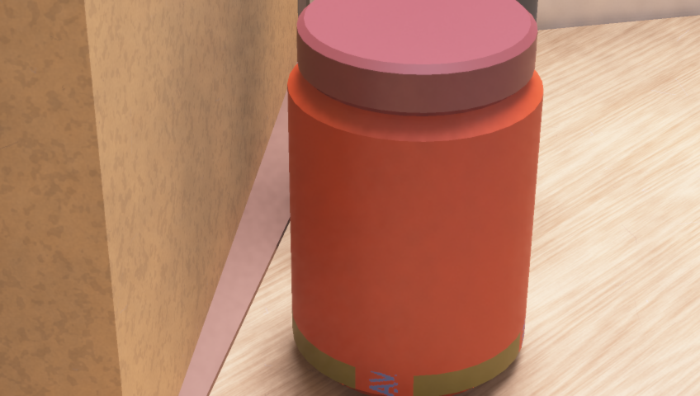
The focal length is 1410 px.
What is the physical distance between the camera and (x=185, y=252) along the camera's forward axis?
41.6 centimetres

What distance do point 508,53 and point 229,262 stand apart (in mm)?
151

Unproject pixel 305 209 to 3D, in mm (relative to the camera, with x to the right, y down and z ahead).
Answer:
(-13, 3, 400)

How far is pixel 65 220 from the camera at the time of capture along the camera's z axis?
32.8cm

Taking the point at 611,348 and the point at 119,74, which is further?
the point at 611,348

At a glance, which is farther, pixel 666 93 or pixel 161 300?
pixel 666 93

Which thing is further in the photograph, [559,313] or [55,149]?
[559,313]

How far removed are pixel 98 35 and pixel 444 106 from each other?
0.10 meters

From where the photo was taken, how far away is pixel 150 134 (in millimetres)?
365

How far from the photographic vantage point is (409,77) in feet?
1.19

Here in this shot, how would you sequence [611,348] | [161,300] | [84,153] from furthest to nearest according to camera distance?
[611,348] → [161,300] → [84,153]

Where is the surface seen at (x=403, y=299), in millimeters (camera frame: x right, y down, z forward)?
(15, 29, 395)

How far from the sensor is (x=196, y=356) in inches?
17.15

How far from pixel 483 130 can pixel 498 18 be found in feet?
0.12

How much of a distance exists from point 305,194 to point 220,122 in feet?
0.24

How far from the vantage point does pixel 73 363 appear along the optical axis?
0.35m

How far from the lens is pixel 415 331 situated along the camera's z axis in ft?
1.31

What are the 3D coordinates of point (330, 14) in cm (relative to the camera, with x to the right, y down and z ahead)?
(-0.5, -5.1, 39.3)

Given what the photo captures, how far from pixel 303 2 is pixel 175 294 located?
0.26 metres

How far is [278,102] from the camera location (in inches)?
22.85

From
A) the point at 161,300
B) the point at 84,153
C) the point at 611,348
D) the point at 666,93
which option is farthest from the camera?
the point at 666,93

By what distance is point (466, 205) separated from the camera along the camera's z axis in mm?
382
